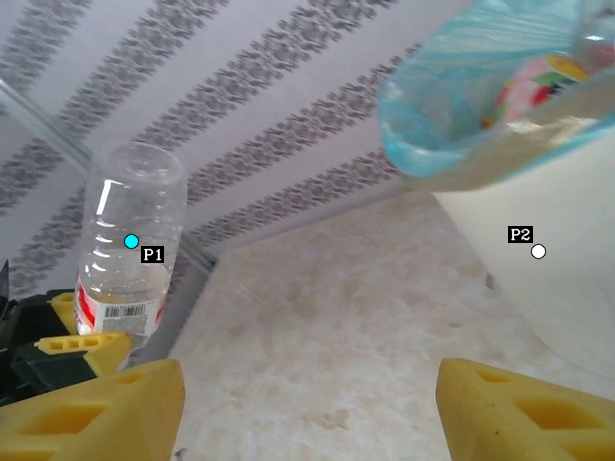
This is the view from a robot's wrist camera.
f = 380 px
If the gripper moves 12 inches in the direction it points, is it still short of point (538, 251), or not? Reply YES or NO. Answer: NO
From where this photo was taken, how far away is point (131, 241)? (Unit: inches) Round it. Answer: Approx. 10 inches
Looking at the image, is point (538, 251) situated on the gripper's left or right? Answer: Right
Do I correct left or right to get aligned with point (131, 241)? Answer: Left
